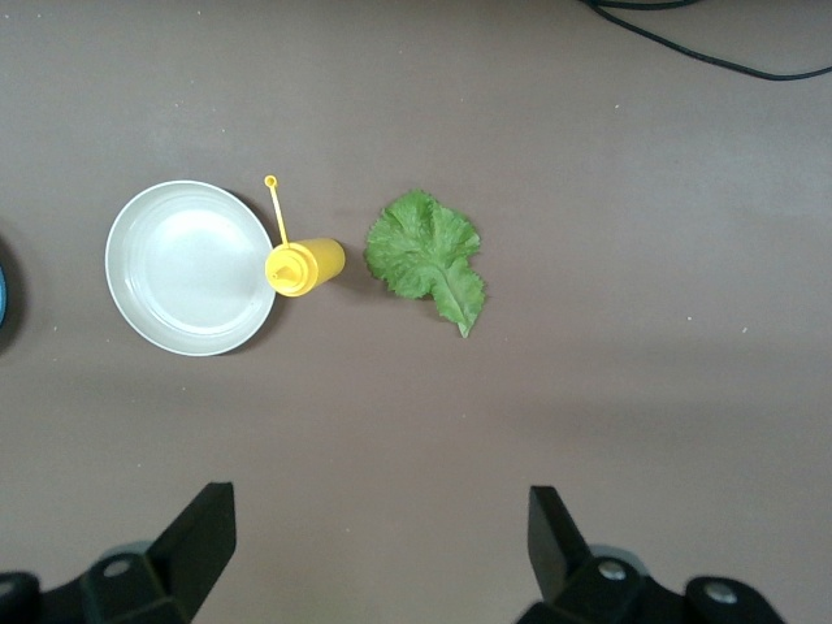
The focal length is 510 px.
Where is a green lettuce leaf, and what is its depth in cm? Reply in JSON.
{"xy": [423, 241], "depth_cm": 55.9}
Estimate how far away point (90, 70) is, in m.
0.557
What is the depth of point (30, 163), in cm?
57.7
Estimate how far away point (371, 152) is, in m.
0.558
